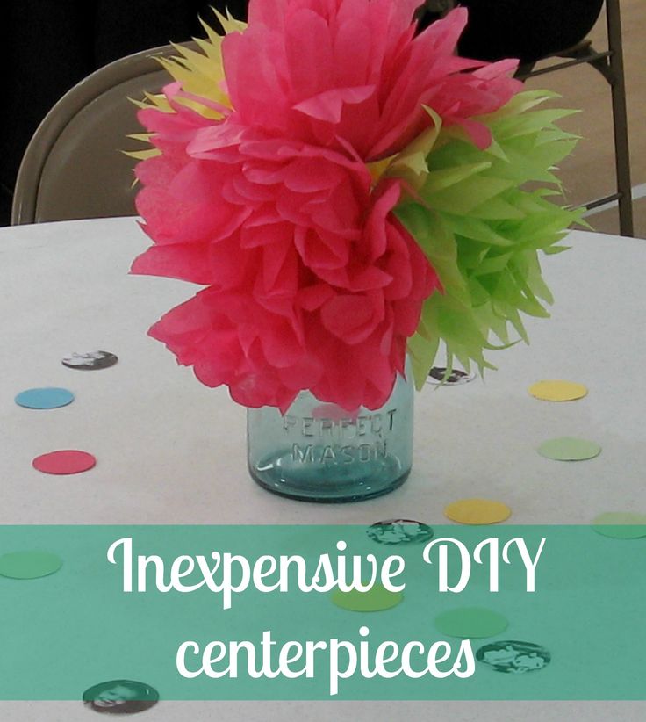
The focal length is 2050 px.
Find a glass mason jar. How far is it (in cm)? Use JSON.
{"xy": [333, 448], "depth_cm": 125.4}
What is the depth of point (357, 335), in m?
1.129
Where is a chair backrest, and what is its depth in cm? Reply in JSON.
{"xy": [87, 145], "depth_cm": 203.2}
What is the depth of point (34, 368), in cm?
142.2
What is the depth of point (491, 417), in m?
1.352
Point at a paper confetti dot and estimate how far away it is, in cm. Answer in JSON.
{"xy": [120, 696], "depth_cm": 104.2}
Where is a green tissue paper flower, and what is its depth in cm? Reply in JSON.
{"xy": [486, 227], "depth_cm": 116.5}
